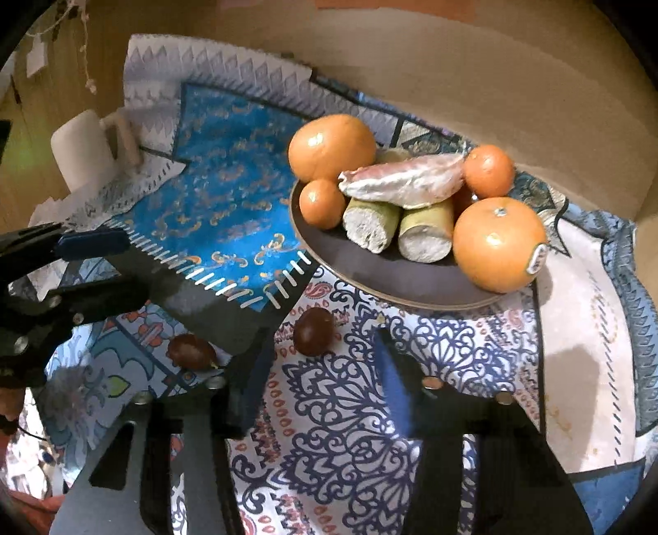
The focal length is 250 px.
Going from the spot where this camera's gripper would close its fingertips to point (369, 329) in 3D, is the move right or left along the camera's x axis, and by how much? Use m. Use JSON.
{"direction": "right", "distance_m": 0.025}

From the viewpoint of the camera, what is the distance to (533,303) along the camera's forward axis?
14.1cm

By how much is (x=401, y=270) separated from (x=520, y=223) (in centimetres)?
8.0

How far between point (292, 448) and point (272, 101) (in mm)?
299

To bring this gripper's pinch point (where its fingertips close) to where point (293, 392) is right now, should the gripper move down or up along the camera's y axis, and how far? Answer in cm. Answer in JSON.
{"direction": "down", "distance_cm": 2.1}

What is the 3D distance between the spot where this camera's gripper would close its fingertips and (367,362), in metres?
0.03

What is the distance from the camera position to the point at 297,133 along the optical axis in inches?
6.75

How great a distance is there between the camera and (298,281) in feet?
0.53

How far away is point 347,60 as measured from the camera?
247 mm

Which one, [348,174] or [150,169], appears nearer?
[348,174]

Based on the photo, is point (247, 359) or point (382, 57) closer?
point (247, 359)

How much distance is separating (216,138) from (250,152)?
2.02 inches

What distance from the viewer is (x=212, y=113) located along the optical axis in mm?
236

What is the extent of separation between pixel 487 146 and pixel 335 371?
0.17 meters

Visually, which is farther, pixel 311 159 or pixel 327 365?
pixel 311 159

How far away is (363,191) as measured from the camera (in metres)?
0.14

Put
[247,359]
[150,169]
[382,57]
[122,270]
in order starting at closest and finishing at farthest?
[247,359]
[122,270]
[382,57]
[150,169]

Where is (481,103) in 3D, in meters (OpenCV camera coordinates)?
(0.190, -0.202, 0.207)

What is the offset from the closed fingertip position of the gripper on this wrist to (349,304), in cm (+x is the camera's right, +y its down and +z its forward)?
(1.5, -1.8, 1.9)

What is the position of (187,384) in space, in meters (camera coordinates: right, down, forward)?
(-0.070, 0.059, 0.110)

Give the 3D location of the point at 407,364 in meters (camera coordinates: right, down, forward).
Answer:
(0.033, 0.035, 0.090)

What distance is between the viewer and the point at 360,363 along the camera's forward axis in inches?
4.80

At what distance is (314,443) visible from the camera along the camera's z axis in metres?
0.10

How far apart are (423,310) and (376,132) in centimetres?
23.3

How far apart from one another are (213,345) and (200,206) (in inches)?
5.82

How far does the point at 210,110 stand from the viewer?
0.23 meters

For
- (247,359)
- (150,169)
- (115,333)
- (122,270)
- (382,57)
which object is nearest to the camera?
(247,359)
